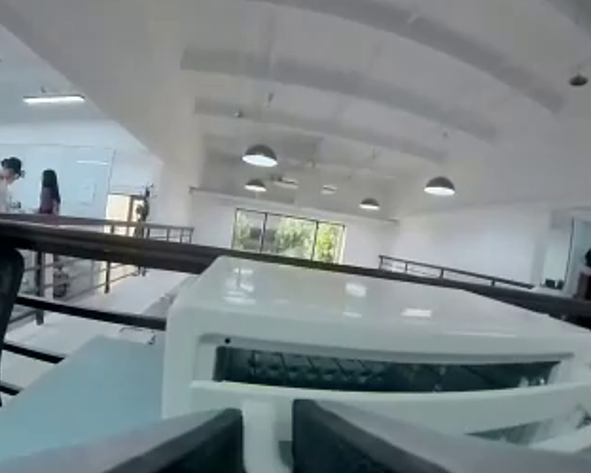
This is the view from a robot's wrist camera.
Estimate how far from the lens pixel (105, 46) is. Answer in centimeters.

Around 210.9 cm.

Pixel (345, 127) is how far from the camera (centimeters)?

Around 486.0 cm.

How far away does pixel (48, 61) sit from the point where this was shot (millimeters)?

Around 1541 mm.

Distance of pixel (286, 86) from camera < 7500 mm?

Yes.

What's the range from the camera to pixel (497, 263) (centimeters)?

Around 450.7 cm.

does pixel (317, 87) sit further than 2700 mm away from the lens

Yes.

